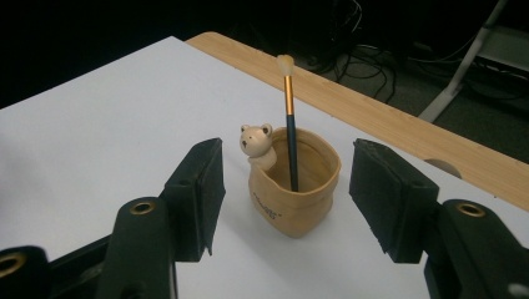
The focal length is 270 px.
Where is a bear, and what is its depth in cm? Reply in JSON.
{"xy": [256, 135], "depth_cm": 21.7}
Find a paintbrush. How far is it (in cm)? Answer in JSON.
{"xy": [285, 60], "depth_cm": 24.4}
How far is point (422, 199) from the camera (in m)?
0.072
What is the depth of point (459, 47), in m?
1.543
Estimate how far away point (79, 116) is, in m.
0.409
